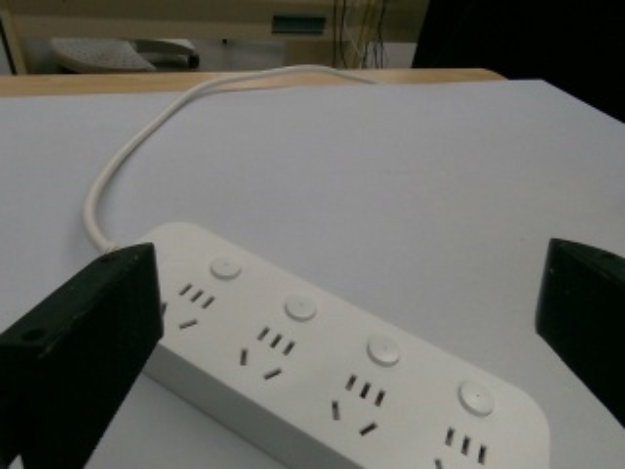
### What is the true 3D distance from the strip located at (x=331, y=352) to the spot at (x=508, y=395)? Reply in plain English.
My estimate is 0.077 m.

### Is the strip located at (x=331, y=352) farther from the camera than the spot at (x=622, y=213), or is it the other way around? Reply in plain English.
the spot at (x=622, y=213)

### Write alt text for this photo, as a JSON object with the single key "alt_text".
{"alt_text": "A white power strip with a row of sockets and round buttons lies on a pale tabletop between two black gripper fingers."}

### Can you tell how far the spot at (x=315, y=350) is from the camera? Reply in plain English.
Depth: 0.180 m.

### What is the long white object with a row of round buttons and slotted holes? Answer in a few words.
A power strip

### How long would a straight line from the spot at (x=315, y=350) to the spot at (x=83, y=120) be? Reply in plain English.
Straight line: 0.288 m.

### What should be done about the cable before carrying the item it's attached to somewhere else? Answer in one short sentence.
Make sure it is unplugged from the wall and free to move, so it doesn't snag or pull.

